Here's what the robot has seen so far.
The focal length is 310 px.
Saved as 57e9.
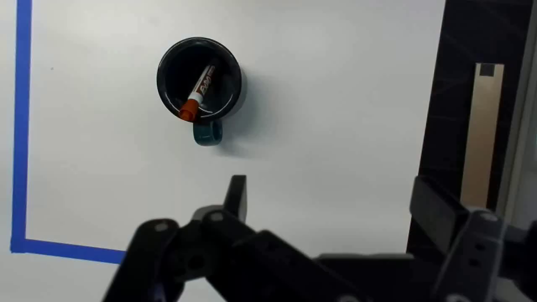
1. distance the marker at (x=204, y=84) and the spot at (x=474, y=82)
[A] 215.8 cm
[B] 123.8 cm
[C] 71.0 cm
[B]
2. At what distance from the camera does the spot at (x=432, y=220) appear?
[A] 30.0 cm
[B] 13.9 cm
[B]
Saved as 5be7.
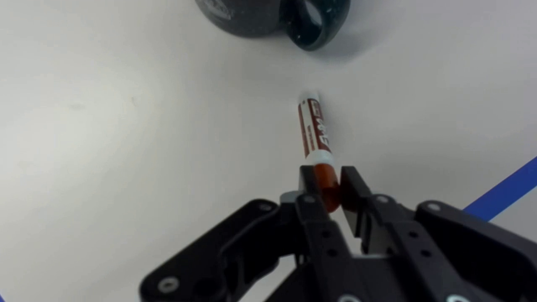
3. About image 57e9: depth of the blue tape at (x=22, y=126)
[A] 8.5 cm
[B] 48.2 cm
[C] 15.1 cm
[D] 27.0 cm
[B]
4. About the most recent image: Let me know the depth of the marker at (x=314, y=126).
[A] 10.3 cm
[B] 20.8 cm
[B]
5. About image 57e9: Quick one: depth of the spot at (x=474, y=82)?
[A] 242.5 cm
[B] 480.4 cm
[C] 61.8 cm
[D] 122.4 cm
[D]
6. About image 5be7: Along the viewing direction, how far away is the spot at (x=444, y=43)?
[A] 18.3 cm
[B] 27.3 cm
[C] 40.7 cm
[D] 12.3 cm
[B]
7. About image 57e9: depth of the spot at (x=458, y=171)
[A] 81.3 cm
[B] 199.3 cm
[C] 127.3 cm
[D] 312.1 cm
[C]
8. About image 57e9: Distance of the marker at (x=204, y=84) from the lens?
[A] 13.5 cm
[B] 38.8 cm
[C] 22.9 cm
[B]
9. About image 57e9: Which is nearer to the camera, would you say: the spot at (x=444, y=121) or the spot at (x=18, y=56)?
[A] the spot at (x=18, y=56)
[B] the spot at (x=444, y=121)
[A]
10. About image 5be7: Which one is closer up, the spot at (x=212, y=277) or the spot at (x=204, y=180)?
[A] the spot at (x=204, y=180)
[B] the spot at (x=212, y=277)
[B]
